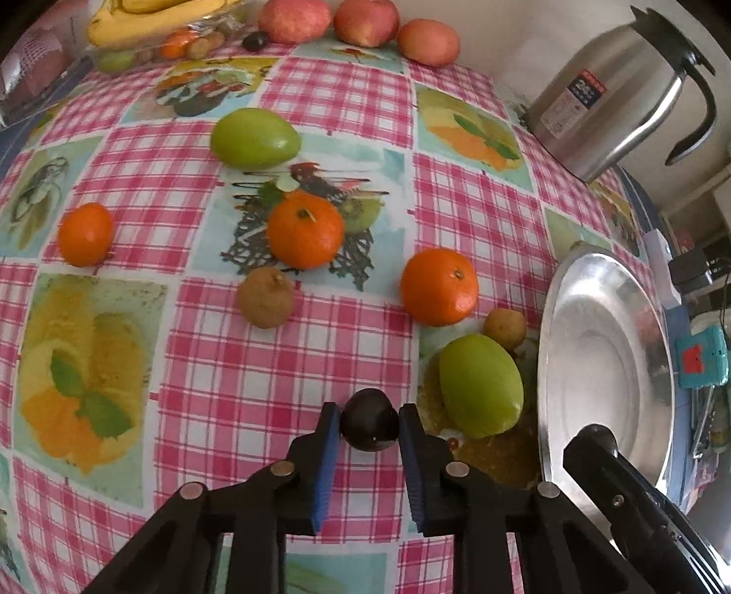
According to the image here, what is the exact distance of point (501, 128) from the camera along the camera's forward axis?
256 millimetres

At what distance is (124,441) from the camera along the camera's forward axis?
0.097 m

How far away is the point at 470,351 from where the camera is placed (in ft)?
0.419

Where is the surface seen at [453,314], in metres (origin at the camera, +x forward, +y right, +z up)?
(0.136, 0.041, -0.008)

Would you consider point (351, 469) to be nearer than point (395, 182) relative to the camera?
Yes

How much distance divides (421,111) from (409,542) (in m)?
0.307

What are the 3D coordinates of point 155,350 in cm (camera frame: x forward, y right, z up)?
(11.8, -10.1, -2.3)

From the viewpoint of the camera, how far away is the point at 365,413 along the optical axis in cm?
11.6

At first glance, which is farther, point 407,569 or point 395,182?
point 395,182

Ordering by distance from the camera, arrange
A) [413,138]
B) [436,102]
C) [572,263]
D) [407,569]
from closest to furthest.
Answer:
1. [407,569]
2. [572,263]
3. [413,138]
4. [436,102]

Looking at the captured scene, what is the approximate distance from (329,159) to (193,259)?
104mm

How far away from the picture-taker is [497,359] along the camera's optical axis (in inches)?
4.92

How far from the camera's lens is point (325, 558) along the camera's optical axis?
10.2 cm

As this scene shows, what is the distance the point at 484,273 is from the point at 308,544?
18.2 cm

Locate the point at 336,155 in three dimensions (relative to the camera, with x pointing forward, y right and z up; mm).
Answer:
(185, -19, 95)

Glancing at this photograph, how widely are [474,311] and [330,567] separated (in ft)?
0.524

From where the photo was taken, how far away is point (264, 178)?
16.6cm

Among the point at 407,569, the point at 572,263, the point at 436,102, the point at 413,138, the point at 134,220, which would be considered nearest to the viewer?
the point at 407,569

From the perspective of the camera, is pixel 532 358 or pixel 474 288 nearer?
pixel 474 288

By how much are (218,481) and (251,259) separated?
4.29 inches

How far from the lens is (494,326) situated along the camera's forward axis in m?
0.152

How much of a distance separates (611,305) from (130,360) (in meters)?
0.352

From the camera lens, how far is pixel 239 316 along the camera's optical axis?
0.443 ft
